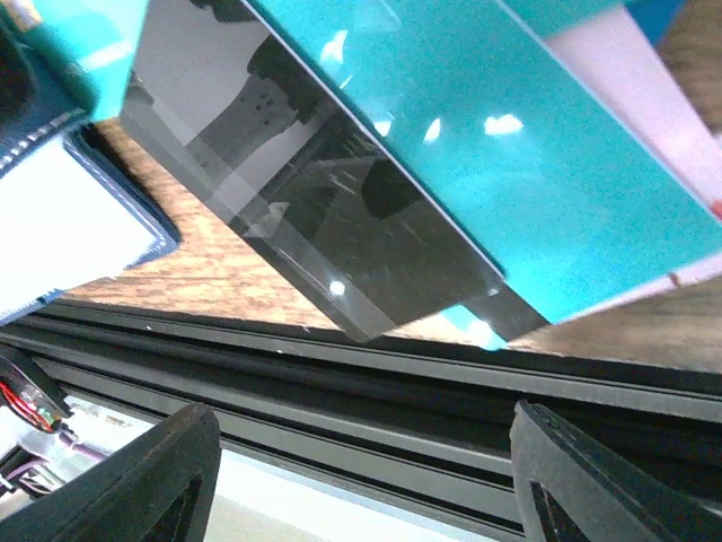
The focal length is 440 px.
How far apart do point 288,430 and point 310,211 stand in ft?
0.390

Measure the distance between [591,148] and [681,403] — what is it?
82mm

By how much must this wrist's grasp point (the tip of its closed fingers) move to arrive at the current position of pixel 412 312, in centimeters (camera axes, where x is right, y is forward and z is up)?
(1.2, 1.5, 2.4)

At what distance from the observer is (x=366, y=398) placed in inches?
6.37

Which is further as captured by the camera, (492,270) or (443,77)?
(492,270)

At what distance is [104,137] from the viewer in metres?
0.120

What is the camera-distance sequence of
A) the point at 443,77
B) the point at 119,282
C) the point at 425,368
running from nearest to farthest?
the point at 443,77, the point at 425,368, the point at 119,282

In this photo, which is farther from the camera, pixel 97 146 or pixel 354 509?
pixel 354 509

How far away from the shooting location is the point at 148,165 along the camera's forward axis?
120mm

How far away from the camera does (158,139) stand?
0.365 feet

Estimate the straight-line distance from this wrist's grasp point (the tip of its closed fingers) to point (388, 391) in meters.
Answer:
0.066

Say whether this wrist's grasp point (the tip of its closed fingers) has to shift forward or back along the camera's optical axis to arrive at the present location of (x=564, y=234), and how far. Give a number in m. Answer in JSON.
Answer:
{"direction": "back", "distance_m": 0.018}

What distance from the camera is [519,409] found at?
0.304ft

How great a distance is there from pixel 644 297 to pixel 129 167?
0.130 metres

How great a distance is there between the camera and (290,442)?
7.59 inches

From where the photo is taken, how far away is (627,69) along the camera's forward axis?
0.059 meters

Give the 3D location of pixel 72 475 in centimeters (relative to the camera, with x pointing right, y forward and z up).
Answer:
(-40.7, 62.0, -29.2)

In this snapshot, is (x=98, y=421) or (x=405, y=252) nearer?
(x=405, y=252)

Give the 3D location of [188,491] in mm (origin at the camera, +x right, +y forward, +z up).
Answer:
(-32, 83, -42)

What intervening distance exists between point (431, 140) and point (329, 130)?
2.1 centimetres

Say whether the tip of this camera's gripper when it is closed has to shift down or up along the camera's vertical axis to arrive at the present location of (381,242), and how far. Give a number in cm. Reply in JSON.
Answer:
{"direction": "up", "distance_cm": 4.1}

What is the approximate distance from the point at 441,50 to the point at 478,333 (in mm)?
63

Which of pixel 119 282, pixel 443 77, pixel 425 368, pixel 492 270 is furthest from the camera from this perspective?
pixel 119 282

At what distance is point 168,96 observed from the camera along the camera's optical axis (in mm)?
100

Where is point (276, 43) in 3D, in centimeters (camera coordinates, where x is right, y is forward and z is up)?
(-1.5, 7.9, 4.1)

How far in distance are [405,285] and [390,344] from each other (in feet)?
0.166

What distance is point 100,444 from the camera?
366 mm
